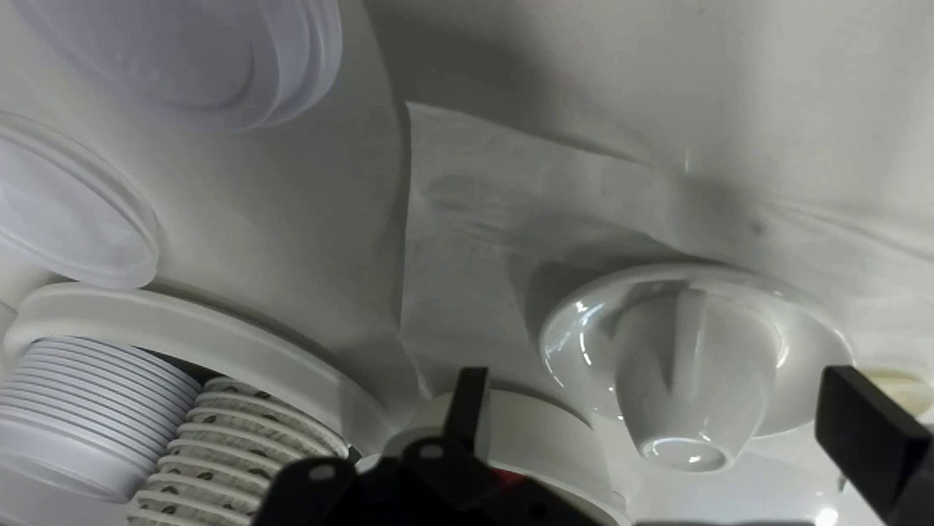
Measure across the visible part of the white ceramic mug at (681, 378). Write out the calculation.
Actual size ≈ 5.5 cm
Edge pixels: (616, 365), (768, 395)
Size in the image = √((768 - 616)² + (395 - 365)²) = 155 px
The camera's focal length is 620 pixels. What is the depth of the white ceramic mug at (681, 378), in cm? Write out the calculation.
Distance = focal length · actual size / size in the image = 620 · 5.5 / 155 = 22.0 cm
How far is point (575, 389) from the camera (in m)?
0.274
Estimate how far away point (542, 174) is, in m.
0.195
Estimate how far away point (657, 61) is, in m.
0.158
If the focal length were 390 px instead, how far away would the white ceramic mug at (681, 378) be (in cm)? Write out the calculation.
Distance = focal length · actual size / size in the image = 390 · 5.5 / 155 = 13.8 cm
